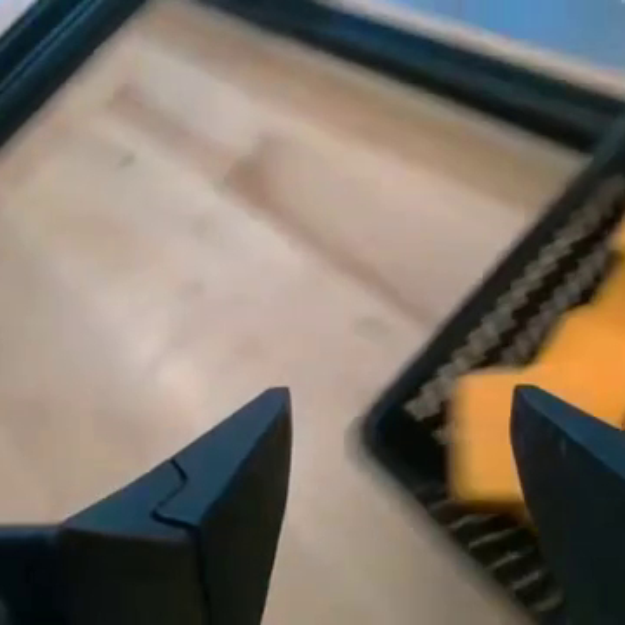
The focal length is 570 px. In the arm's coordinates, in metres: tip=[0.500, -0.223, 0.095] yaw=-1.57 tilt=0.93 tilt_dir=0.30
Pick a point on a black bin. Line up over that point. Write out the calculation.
Black bin: pixel (396, 427)
Going straight down, the gripper lands at: (456, 464)
Error right in the picture ≈ -0.016 m
Error up in the picture ≈ 0.012 m
Picture right, in the arm's axes = (cos(yaw), sin(yaw)) = (cos(-1.57), sin(-1.57)) = (0.001, -1.000)
Picture up, in the arm's axes = (-sin(yaw), cos(yaw)) = (1.000, 0.001)
Move = error right * picture right + error up * picture up = -0.016 * (0.001, -1.000) + 0.012 * (1.000, 0.001) = (0.012, 0.016) m
New position = tip + move = (0.500, -0.223) + (0.012, 0.016) = (0.512, -0.207) m
Distance to move = sqrt(0.012^2 + 0.016^2) = 0.02000 m
Lined up to begin with (within 0.02 m)? 0.02000 >= 0.02, so no
